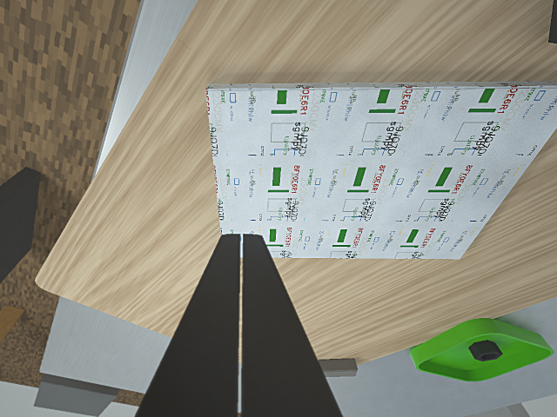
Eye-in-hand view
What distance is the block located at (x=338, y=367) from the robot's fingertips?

358 mm

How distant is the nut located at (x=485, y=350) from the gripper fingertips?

395 mm

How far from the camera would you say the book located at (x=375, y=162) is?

168 mm

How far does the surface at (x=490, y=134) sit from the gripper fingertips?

164 mm

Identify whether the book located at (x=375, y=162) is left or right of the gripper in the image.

Right

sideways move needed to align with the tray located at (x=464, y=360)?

Right: 300 mm

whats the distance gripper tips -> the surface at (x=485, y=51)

162 mm

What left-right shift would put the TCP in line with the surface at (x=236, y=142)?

Left: 4 mm

